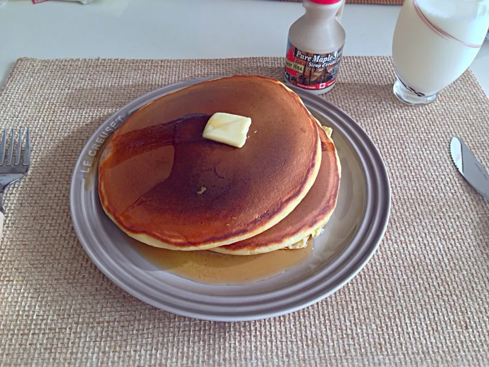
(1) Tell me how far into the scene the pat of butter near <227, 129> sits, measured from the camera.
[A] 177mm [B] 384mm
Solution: B
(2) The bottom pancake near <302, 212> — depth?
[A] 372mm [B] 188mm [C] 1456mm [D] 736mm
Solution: A
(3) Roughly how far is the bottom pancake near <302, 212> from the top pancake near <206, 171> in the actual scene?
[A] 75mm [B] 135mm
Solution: A
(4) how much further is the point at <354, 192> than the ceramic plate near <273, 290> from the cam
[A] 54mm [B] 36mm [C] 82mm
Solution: A
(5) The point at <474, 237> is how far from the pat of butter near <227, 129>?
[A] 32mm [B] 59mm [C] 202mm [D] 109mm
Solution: C
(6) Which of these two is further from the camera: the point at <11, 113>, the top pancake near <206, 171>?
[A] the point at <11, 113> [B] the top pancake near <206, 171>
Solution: A
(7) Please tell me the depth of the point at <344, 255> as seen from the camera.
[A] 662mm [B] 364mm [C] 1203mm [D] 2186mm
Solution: B
